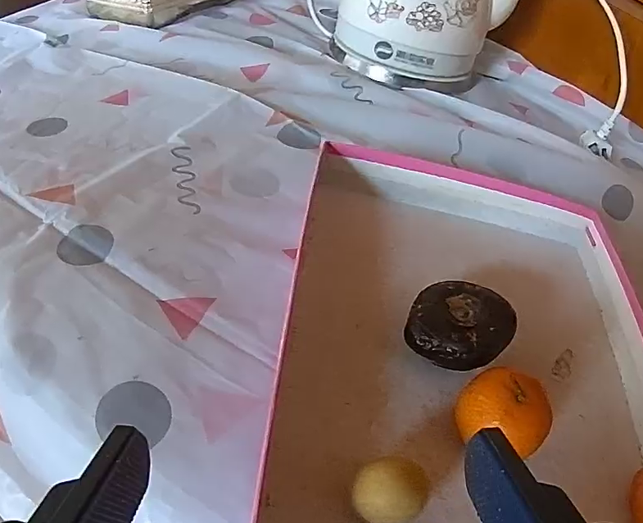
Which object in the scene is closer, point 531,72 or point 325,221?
point 325,221

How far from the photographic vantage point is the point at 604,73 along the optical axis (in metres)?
0.475

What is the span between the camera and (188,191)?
0.928 ft

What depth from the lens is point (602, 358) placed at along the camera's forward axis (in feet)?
0.795

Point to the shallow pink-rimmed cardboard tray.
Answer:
(286, 365)

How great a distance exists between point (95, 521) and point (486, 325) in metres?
0.172

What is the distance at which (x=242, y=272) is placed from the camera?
24.2 centimetres

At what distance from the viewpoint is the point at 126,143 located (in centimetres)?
31.1

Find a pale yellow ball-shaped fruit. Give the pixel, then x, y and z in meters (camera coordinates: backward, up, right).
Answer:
(391,489), at (-0.149, -0.073, 0.023)

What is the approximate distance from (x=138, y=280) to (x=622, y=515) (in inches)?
9.81

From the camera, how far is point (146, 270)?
0.230 meters

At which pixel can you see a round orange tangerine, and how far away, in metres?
(503,410), 0.170 metres

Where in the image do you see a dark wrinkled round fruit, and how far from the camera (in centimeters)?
(460, 324), 20.6 centimeters

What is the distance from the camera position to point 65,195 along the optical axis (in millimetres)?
261

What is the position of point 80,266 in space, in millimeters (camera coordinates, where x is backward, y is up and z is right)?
(-224, -1, -116)

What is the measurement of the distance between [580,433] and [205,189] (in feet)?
0.785

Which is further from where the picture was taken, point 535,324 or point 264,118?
point 264,118

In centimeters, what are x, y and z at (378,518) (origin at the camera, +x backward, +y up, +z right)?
(-15.0, -8.4, 1.9)

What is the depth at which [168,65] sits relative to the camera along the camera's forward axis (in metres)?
0.407

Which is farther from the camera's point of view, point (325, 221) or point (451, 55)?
point (451, 55)

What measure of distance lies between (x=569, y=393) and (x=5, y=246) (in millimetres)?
296
